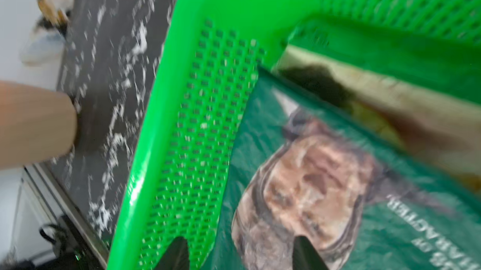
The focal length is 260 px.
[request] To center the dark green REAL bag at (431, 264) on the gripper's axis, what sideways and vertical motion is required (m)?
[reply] right: 0.094 m / down: 0.038 m
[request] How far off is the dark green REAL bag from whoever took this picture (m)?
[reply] 0.129 m
